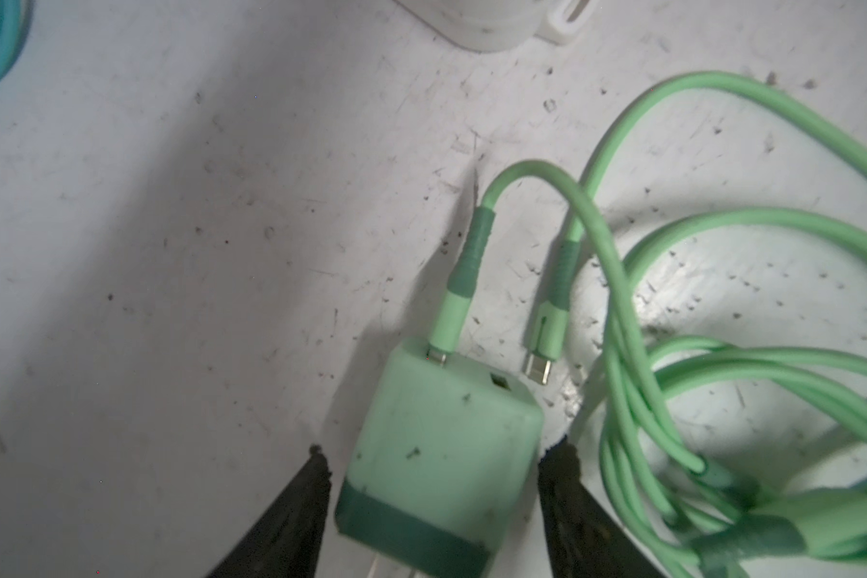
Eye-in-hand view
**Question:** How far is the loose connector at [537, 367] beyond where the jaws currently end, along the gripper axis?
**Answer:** 1.5 centimeters

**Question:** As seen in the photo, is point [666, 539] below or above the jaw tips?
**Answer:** Below

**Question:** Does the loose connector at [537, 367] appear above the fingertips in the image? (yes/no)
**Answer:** Yes

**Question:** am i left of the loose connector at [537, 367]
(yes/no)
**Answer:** Yes

